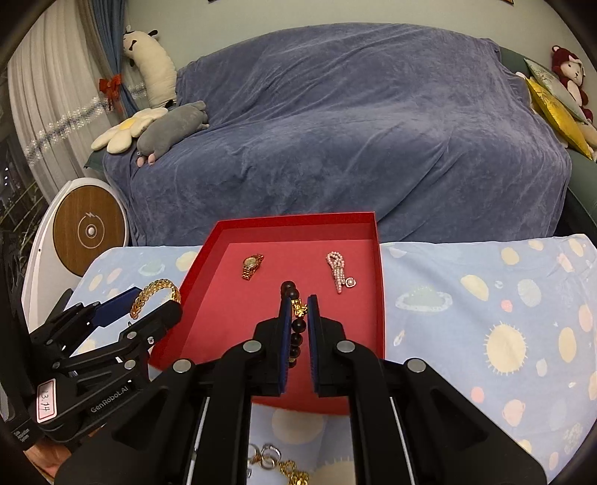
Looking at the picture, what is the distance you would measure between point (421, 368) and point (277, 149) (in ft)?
2.46

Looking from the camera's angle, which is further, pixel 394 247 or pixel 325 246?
pixel 325 246

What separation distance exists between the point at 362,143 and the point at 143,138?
101.9 centimetres

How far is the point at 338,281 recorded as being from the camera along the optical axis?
275mm

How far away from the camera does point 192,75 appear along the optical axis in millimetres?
1082

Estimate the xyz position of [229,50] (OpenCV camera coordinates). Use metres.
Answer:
(-0.421, -1.167, 0.981)

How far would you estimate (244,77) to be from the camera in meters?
1.02

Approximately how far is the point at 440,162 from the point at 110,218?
1.45m

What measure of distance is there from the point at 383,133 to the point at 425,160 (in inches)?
6.21

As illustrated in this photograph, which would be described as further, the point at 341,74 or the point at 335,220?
the point at 341,74

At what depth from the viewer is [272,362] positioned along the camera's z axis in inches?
2.85

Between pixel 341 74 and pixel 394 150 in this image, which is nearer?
pixel 394 150

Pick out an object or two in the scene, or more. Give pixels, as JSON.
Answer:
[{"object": "dark bead bracelet", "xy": [289, 289]}]

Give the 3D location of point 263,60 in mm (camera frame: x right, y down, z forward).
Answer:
(-187, -967, 933)

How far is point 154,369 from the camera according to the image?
22.6 centimetres

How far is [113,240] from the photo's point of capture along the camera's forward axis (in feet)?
2.96

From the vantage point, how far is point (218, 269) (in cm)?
34.1

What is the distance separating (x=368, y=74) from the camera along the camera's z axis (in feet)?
2.61
